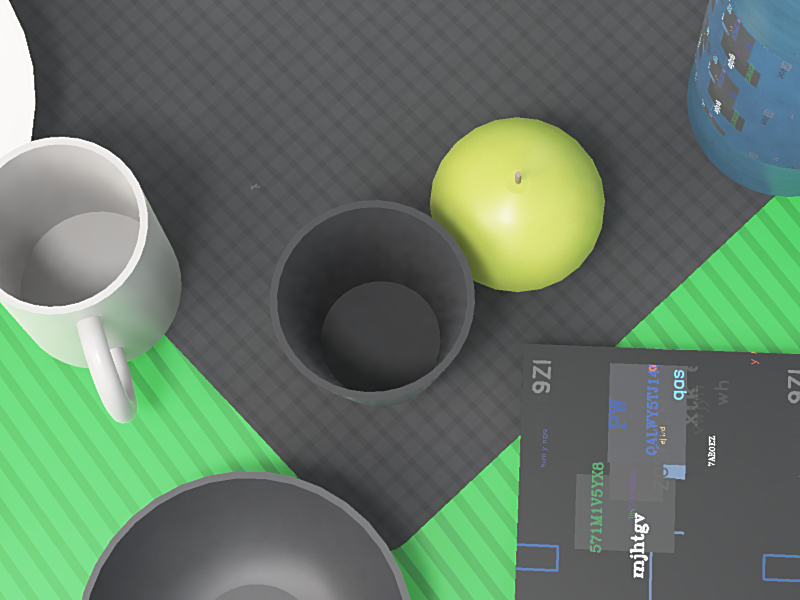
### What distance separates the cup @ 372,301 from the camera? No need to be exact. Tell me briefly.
96 cm or so.

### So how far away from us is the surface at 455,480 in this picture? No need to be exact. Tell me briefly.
95 cm, roughly.

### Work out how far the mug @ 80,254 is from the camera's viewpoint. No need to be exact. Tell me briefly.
Looks like 97 cm.

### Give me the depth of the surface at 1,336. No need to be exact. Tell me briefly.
I'd estimate 97 cm.

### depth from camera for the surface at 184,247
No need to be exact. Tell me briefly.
The depth is 98 cm.

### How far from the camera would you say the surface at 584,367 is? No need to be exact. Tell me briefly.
That's 94 cm.

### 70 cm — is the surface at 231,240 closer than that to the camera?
no

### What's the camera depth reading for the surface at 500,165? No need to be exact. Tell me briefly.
I'd estimate 91 cm.

